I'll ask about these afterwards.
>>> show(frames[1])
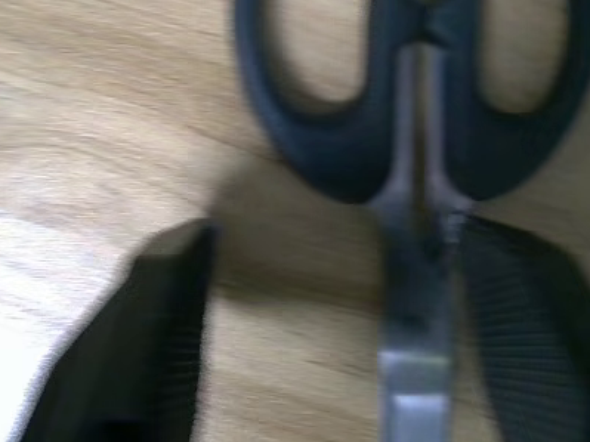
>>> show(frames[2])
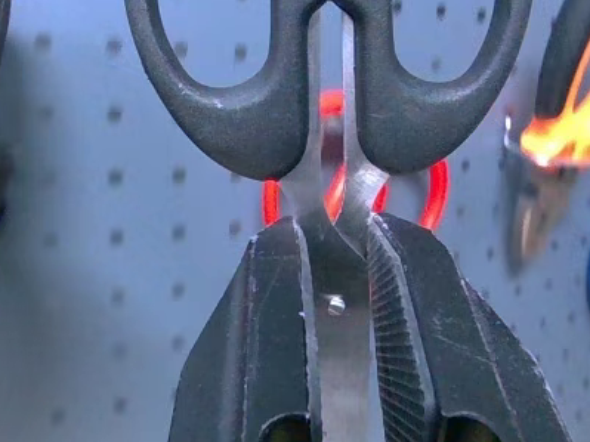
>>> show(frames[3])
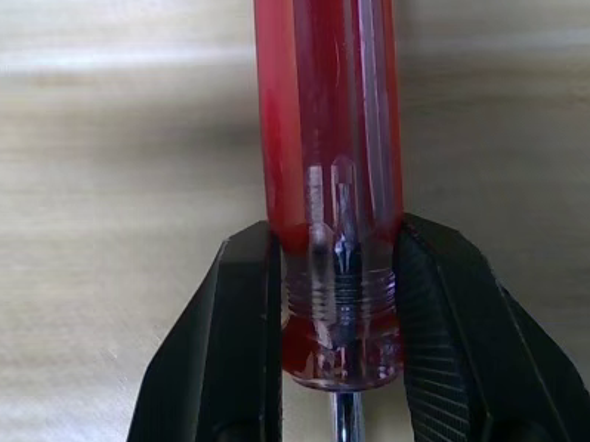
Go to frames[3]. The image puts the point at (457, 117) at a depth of 10.4 cm.
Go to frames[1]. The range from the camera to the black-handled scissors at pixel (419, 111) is 10.3 cm.
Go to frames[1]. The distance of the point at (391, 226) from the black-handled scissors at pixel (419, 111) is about 2.1 cm.
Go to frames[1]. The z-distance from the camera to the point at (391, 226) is 10.4 cm.
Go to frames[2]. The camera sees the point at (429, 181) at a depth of 27.4 cm.
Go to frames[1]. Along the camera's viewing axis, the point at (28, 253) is 10.3 cm out.
